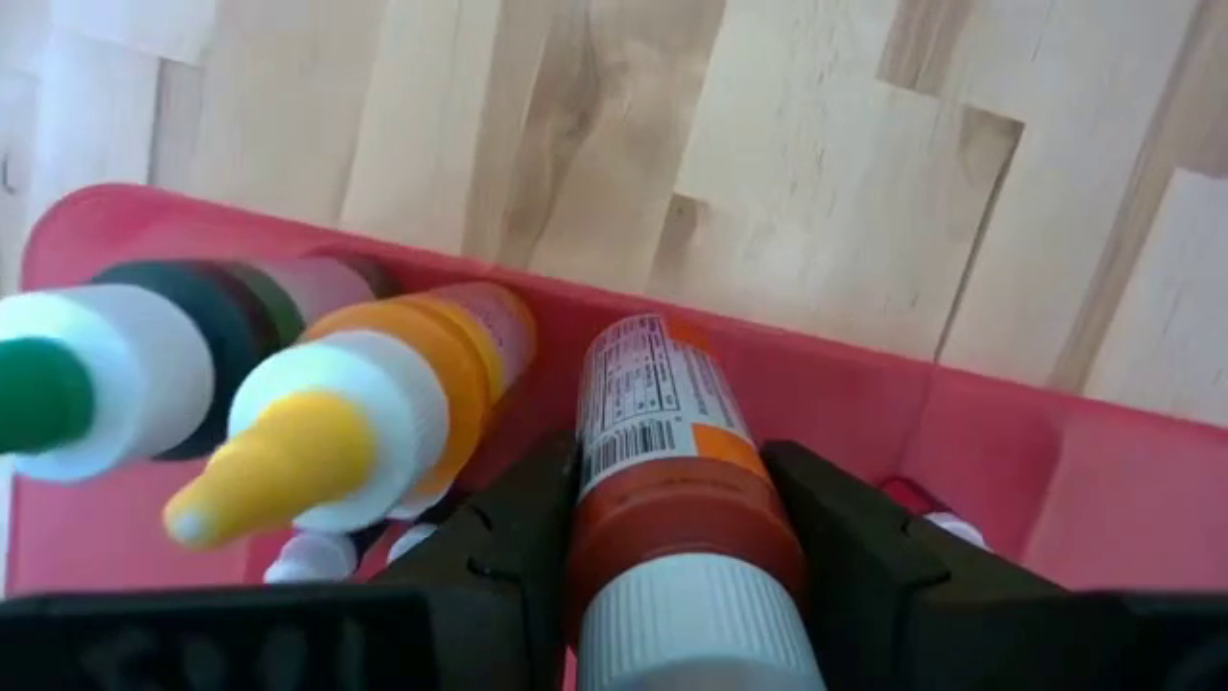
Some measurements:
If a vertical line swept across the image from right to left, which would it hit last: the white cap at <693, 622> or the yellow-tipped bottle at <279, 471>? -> The yellow-tipped bottle.
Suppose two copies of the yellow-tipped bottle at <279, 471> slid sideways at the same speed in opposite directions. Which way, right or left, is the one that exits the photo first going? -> Left.
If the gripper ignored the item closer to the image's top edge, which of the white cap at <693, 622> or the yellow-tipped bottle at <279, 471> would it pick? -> The white cap.
